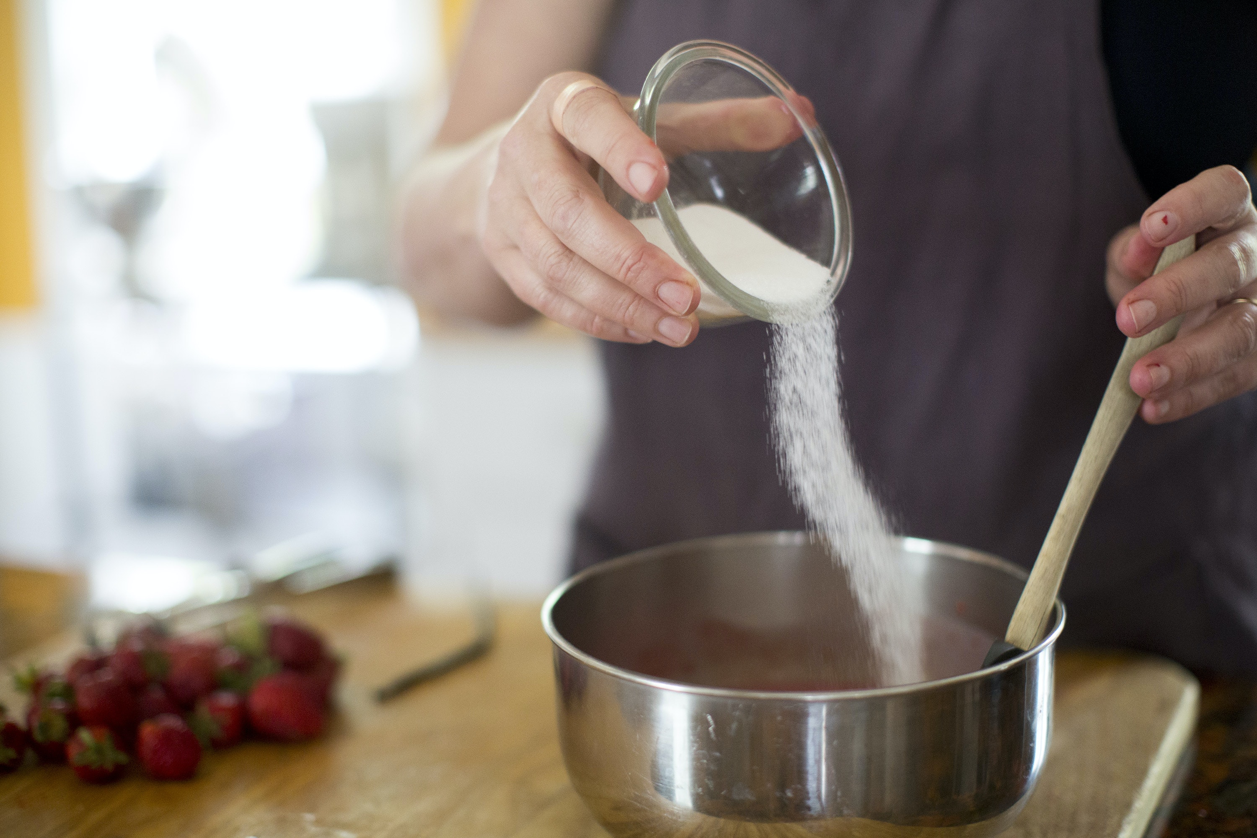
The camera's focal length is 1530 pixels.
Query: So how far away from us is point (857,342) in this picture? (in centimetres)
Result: Approximately 82.4 cm.
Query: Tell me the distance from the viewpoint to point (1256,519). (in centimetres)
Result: Point (1256,519) sits about 82.5 cm away.
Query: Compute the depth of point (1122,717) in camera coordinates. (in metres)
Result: Close to 0.689 m.
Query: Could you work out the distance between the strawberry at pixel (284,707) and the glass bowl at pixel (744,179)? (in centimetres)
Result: They're about 30.8 cm apart.
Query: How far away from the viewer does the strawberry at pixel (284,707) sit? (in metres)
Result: Roughly 0.679 m.
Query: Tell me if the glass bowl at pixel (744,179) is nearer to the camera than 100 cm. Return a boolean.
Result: true
